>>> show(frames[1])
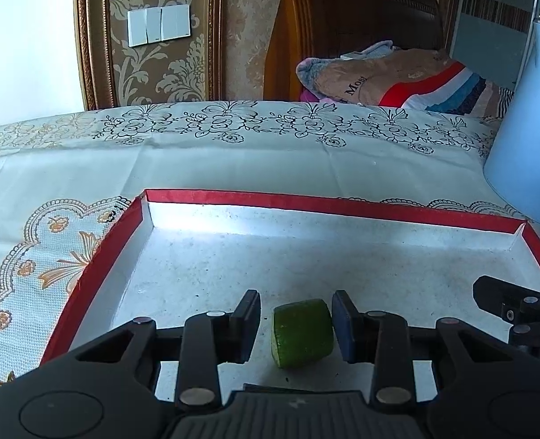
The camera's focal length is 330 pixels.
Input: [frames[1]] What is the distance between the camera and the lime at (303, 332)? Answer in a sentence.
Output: From the lens, the lime at (303, 332) is about 15.9 cm away.
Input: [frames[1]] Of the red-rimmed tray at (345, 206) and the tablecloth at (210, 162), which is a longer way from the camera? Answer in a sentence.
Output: Depth comparison of the red-rimmed tray at (345, 206) and the tablecloth at (210, 162): the farther is the tablecloth.
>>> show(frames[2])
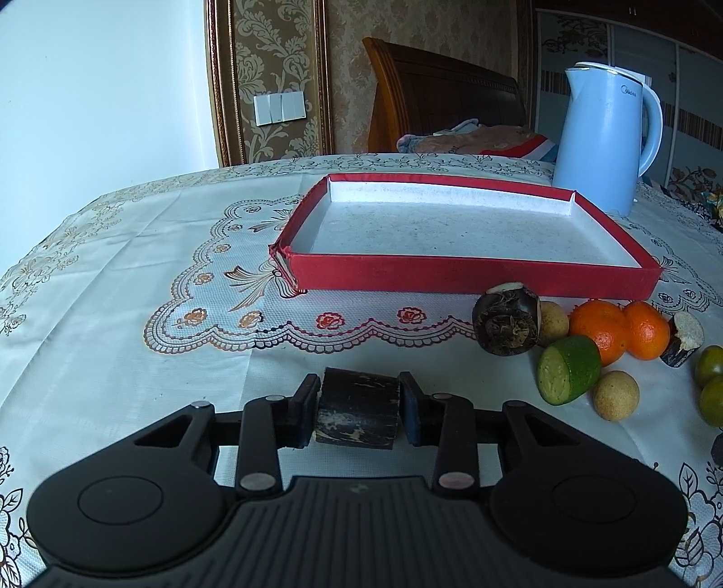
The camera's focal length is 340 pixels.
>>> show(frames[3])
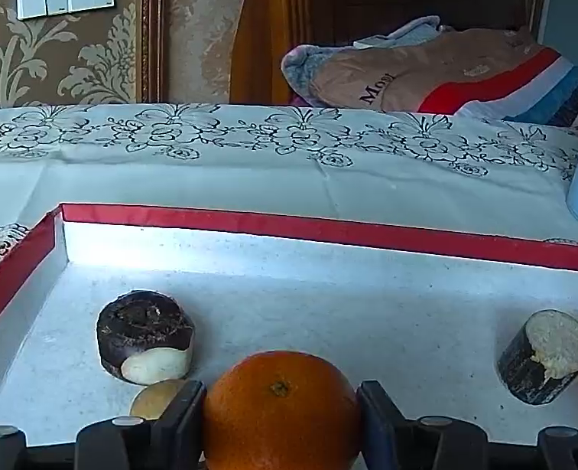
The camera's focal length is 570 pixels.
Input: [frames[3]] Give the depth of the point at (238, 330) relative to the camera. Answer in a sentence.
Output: The point at (238, 330) appears at a camera distance of 26.3 cm.
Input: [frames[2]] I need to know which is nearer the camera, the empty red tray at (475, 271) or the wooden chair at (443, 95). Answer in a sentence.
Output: Of the empty red tray at (475, 271) and the wooden chair at (443, 95), the shallower in depth is the empty red tray.
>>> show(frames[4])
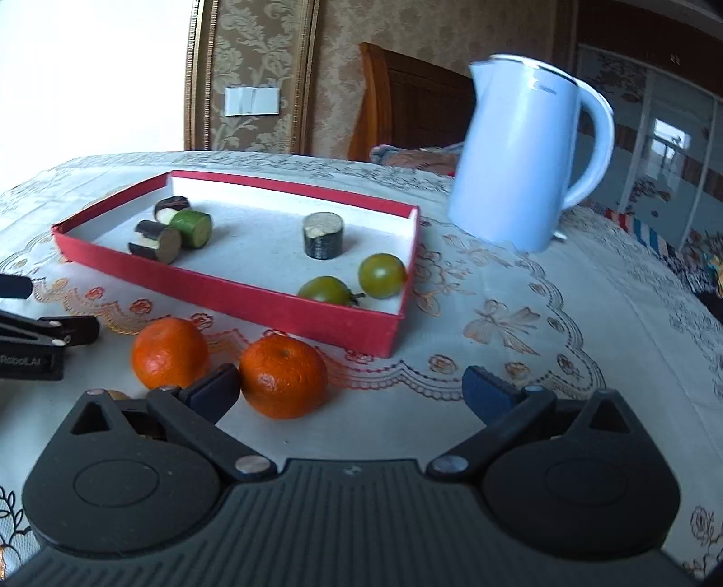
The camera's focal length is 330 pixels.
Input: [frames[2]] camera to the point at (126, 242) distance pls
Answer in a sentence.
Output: The distance between the lens and the point at (126, 242) is 34.2 cm.
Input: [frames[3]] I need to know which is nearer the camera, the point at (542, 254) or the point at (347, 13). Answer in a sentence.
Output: Comparing the point at (542, 254) and the point at (347, 13), the smaller distance from the camera belongs to the point at (542, 254).
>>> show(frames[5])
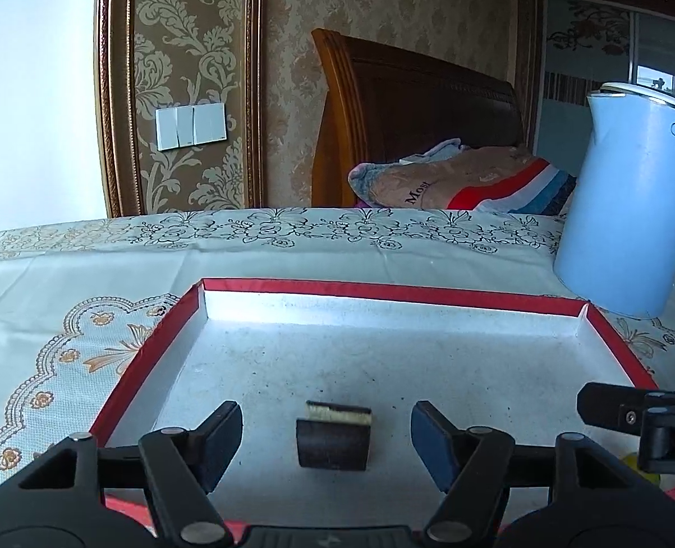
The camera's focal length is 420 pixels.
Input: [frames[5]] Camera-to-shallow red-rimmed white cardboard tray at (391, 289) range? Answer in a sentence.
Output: From the look of it, the shallow red-rimmed white cardboard tray at (391, 289) is 31.4 cm from the camera.
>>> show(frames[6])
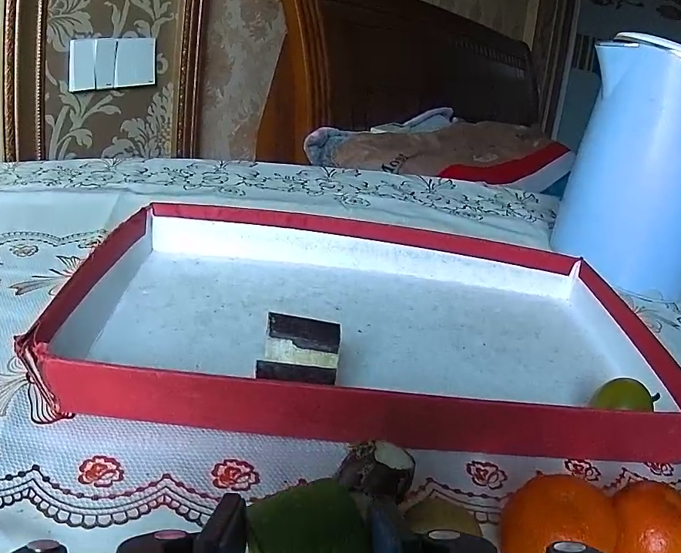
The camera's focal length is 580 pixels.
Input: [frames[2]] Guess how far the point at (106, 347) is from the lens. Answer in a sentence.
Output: Seen from the camera, the point at (106, 347) lies at a depth of 19.8 cm.
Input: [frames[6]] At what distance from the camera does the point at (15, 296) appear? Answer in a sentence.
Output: The point at (15, 296) is at a depth of 31.4 cm.
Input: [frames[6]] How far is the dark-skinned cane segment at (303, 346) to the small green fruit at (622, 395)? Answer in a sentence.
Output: distance from the dark-skinned cane segment at (303, 346) to the small green fruit at (622, 395) is roughly 15.6 cm
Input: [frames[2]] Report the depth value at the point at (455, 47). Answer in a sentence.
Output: From the look of it, the point at (455, 47) is 144.7 cm from the camera.
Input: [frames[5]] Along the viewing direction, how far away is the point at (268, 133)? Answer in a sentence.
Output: The distance between the lens and the point at (268, 133) is 109.6 cm.
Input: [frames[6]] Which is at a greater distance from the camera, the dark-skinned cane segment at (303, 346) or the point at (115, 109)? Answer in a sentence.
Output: Checking the dark-skinned cane segment at (303, 346) against the point at (115, 109), the farther from the camera turns out to be the point at (115, 109).
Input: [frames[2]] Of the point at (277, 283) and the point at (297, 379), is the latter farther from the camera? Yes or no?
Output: no
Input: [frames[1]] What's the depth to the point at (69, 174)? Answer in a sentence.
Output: Relative to the camera, the point at (69, 174) sits at a depth of 31.8 cm.
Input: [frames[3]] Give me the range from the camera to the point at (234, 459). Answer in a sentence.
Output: Measured from the camera, the point at (234, 459) is 12.5 cm away.
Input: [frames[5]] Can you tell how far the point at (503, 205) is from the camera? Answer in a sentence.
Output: The camera is separated from the point at (503, 205) by 116.4 cm.
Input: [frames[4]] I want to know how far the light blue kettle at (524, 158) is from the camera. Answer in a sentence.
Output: The light blue kettle at (524, 158) appears at a camera distance of 33.3 cm.
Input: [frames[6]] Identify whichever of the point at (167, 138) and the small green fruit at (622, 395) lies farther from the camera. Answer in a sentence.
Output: Of the two, the point at (167, 138) and the small green fruit at (622, 395), the farther is the point at (167, 138).
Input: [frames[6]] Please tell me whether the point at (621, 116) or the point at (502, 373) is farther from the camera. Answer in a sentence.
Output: Ranking the point at (621, 116) and the point at (502, 373) by depth, the farther comes out as the point at (621, 116).
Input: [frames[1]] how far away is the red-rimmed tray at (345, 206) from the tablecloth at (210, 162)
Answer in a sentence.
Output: Between the tablecloth at (210, 162) and the red-rimmed tray at (345, 206), the distance is 16.1 cm.
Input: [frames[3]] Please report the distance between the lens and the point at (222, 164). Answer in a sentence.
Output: The point at (222, 164) appears at a camera distance of 42.8 cm.
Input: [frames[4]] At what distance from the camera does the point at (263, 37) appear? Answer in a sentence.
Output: The point at (263, 37) lies at roughly 80.1 cm from the camera.
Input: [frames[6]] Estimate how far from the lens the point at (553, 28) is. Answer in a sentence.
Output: Measured from the camera, the point at (553, 28) is 290.6 cm away.
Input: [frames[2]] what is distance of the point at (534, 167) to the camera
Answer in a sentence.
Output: The depth of the point at (534, 167) is 59.6 cm.
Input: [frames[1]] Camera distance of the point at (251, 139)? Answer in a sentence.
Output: The camera sees the point at (251, 139) at a depth of 38.4 cm.
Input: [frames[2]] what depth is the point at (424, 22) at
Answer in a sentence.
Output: The distance between the lens and the point at (424, 22) is 119.5 cm.
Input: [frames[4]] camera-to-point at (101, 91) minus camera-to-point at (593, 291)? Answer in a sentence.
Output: Behind the point at (593, 291), at a greater camera distance, sits the point at (101, 91), by 33.8 cm.
